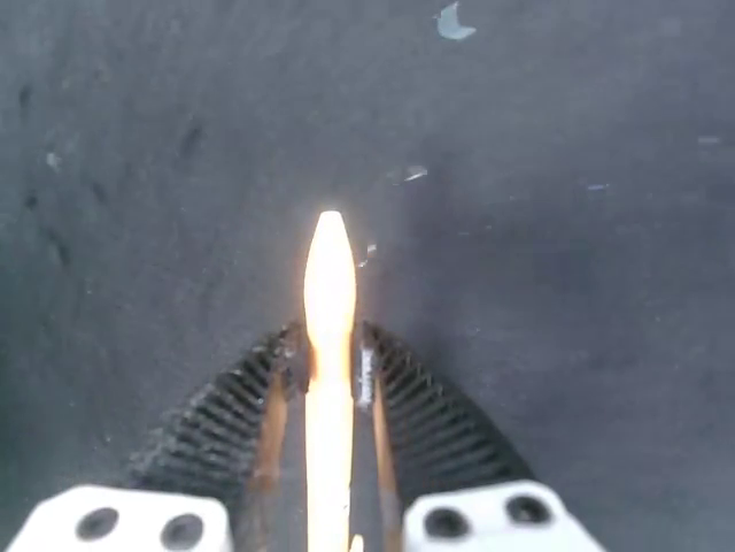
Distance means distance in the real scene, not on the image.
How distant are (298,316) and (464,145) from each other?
2.74 inches

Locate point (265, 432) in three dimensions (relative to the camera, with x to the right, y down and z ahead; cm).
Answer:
(-2.1, 2.9, 9.6)

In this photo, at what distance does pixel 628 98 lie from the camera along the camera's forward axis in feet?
0.417

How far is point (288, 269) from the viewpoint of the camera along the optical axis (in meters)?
0.150

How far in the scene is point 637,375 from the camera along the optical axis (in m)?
0.163

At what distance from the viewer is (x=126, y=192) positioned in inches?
5.57

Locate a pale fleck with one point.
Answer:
(449, 29)

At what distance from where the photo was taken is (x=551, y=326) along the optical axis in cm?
15.6

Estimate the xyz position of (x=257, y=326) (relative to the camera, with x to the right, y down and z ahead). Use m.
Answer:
(-0.038, 0.015, 0.159)

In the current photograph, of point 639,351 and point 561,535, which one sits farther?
point 639,351

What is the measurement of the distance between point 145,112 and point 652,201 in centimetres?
13.4

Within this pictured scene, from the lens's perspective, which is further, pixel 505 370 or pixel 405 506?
pixel 505 370

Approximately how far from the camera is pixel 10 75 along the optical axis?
128 mm

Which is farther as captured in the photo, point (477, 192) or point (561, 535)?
point (477, 192)

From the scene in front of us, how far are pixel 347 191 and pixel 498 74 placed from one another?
0.048 meters

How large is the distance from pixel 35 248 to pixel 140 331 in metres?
0.037

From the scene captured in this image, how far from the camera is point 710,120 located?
129 mm

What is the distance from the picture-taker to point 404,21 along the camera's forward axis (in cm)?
12.1
